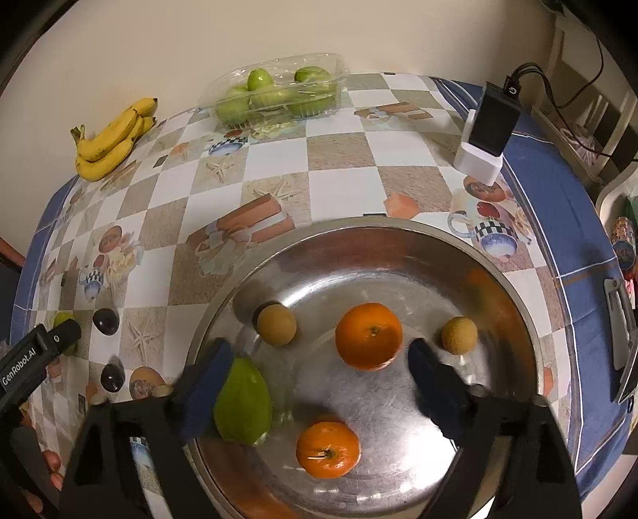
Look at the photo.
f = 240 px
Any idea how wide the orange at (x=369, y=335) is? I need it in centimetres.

Looks like 4 centimetres.

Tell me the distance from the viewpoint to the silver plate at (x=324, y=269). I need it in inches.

Around 7 inches.

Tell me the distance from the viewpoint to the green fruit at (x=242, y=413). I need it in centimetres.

Close to 12 centimetres.

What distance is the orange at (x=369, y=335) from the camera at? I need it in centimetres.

The camera is 13 centimetres from the orange at (x=369, y=335).

